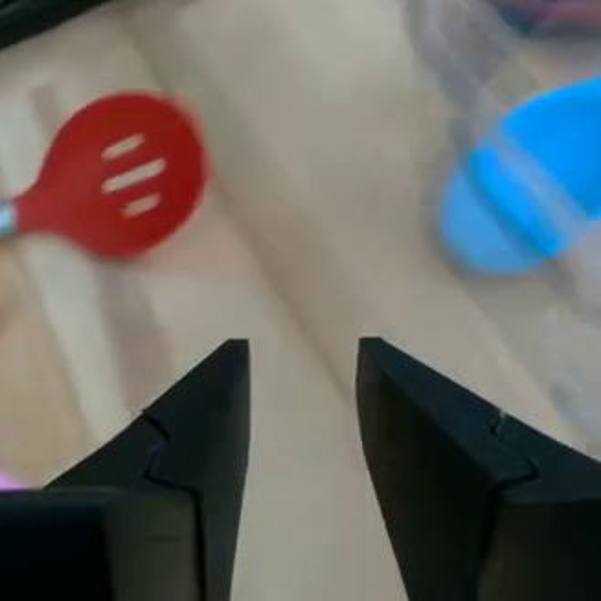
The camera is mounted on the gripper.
<question>If a pan meant to centre the red spoon at column 113, row 195 went the right way but far too far, which edge of the view would the red spoon at column 113, row 195 drift toward, right or left?</question>
<answer>Right</answer>
<question>If the blue spoon at column 576, row 131 tows the red spoon at column 113, row 195 behind it, which way is the pair heading in the image, left or right?</question>
<answer>Right</answer>
<question>Scanning the image from left to right, would you reach the blue spoon at column 576, row 131 after or before the gripper?</question>
<answer>After</answer>
